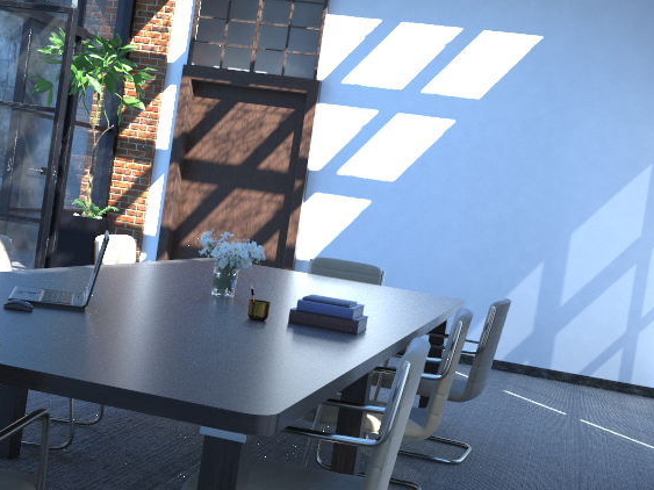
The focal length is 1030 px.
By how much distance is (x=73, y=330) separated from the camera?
329 centimetres

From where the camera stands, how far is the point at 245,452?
260cm

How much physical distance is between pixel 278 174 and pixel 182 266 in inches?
155

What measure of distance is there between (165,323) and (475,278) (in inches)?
240

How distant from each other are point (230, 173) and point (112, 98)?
1411mm

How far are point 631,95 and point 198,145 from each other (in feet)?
13.6

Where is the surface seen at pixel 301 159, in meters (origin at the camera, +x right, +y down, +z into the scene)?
(-0.24, -0.82, 9.82)

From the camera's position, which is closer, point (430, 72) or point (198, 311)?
point (198, 311)

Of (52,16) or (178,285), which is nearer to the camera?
(178,285)

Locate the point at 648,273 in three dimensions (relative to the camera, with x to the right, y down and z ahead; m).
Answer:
(2.86, 0.25, 9.16)

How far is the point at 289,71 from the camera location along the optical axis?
9870 millimetres

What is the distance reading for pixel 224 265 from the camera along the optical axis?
484cm

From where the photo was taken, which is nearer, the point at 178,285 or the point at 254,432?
the point at 254,432

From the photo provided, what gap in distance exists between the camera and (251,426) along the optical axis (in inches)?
97.0

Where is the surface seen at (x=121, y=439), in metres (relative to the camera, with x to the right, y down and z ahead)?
(-1.03, 0.97, 5.15)

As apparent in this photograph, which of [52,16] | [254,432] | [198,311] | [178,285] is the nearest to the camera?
[254,432]

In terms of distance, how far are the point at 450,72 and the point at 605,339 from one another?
9.25ft

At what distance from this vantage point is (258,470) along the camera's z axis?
3472mm

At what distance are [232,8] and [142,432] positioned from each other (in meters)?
5.69

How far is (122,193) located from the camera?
10.3 metres

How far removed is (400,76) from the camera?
9666mm

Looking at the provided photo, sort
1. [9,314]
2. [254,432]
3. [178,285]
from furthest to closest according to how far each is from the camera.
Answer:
[178,285] > [9,314] > [254,432]

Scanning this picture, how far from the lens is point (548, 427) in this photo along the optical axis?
7097mm
